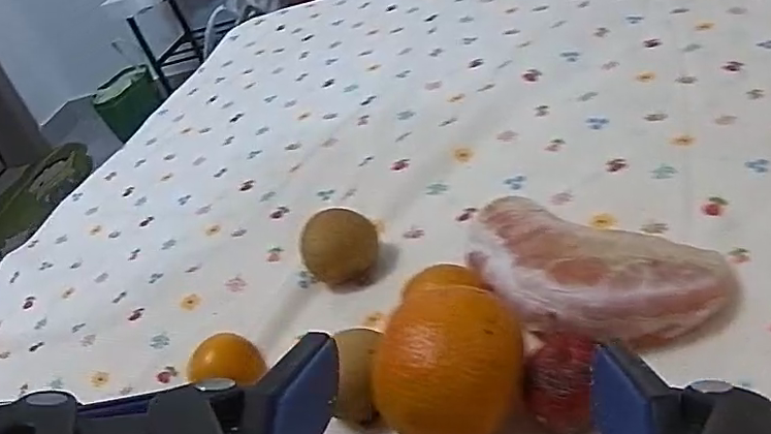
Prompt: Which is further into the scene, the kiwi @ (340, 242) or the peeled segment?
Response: The kiwi.

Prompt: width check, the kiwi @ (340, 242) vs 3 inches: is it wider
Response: No.

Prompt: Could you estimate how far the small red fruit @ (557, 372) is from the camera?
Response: Approx. 7.3 inches.

